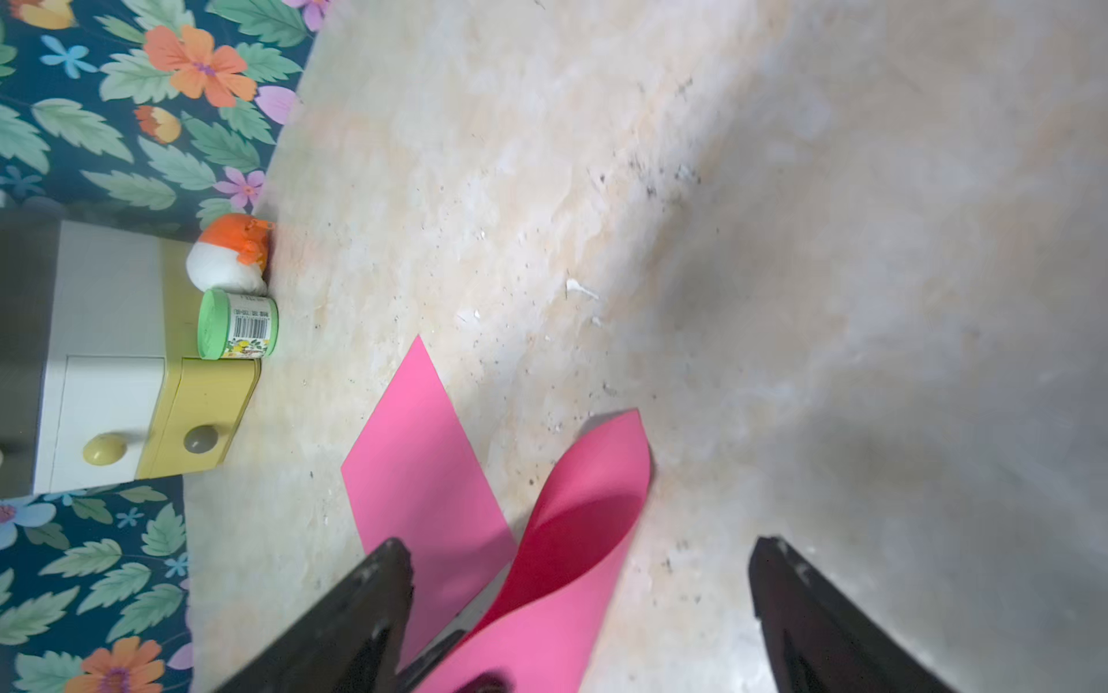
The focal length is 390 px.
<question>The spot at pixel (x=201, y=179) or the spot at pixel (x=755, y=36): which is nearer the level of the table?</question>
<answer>the spot at pixel (x=755, y=36)</answer>
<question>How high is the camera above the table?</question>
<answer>14.5 cm</answer>
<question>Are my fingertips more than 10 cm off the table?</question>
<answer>nope</answer>
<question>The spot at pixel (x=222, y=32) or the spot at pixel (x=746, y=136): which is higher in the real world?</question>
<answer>the spot at pixel (x=222, y=32)</answer>
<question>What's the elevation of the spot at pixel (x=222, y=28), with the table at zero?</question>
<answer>6.1 cm</answer>
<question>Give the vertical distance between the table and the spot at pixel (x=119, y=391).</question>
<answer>10.8 cm</answer>
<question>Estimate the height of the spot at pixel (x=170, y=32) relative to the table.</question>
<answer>9.4 cm</answer>
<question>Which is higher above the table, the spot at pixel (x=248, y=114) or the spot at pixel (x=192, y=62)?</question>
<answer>the spot at pixel (x=192, y=62)</answer>
